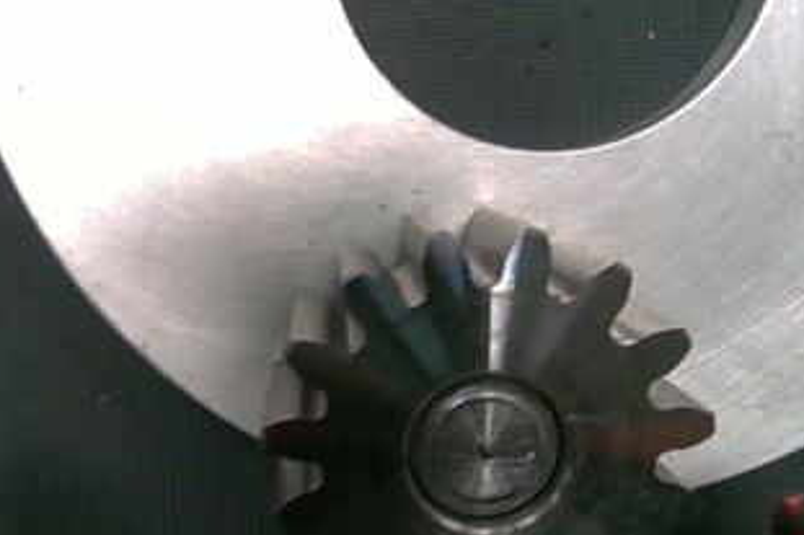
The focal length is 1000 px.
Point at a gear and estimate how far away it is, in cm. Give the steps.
Location: (469, 435)
Edge pixels: (279, 362), (675, 521)
Apparent span = sqrt((675 - 279)**2 + (521 - 362)**2) = 427 px
Actual span ~ 4.1 cm
Depth = focal length * actual span / apparent span = 1000 * 4.1 / 427 = 9.6 cm
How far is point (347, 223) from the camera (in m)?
0.119
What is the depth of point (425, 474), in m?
0.094
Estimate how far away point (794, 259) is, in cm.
11.9
